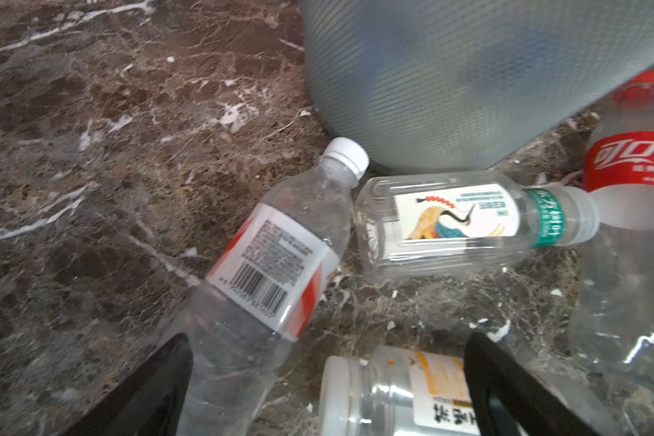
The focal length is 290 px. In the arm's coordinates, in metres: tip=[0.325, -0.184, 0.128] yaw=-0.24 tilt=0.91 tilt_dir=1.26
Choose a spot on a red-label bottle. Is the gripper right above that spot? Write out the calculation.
Red-label bottle: pixel (644, 169)
Going straight down, the gripper lands at: (307, 338)
Gap right in the image: about 0.234 m
Gap up in the image: about 0.099 m
Image right, in the arm's axes = (cos(yaw), sin(yaw)) = (cos(-0.24), sin(-0.24)) = (0.971, -0.238)
Image up, in the arm's axes = (-sin(yaw), cos(yaw)) = (0.238, 0.971)
Move = gap right * image right + gap up * image up = 0.234 * (0.971, -0.238) + 0.099 * (0.238, 0.971) = (0.251, 0.040) m
New position = tip + move = (0.325, -0.184) + (0.251, 0.040) = (0.576, -0.144) m
Distance to move = sqrt(0.251^2 + 0.040^2) = 0.254 m
Lined up (within 0.02 m)? 0.254 >= 0.02, so no
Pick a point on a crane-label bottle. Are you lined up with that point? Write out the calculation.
Crane-label bottle: pixel (454, 219)
Going straight down, the gripper lands at: (307, 338)
Gap right in the image: about 0.083 m
Gap up in the image: about 0.059 m
Image right, in the arm's axes = (cos(yaw), sin(yaw)) = (cos(-0.24), sin(-0.24)) = (0.971, -0.238)
Image up, in the arm's axes = (-sin(yaw), cos(yaw)) = (0.238, 0.971)
Move = gap right * image right + gap up * image up = 0.083 * (0.971, -0.238) + 0.059 * (0.238, 0.971) = (0.095, 0.038) m
New position = tip + move = (0.325, -0.184) + (0.095, 0.038) = (0.420, -0.146) m
Distance to move = sqrt(0.095^2 + 0.038^2) = 0.102 m
Lined up (within 0.02 m)? 0.102 >= 0.02, so no
